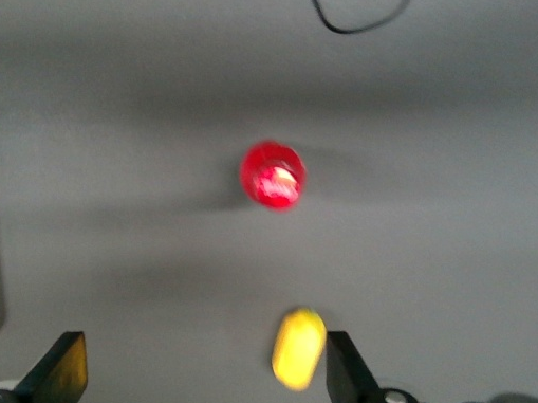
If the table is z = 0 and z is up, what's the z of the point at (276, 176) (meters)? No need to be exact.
0.16

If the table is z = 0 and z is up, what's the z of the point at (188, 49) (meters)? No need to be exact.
0.00

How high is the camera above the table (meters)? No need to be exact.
0.43

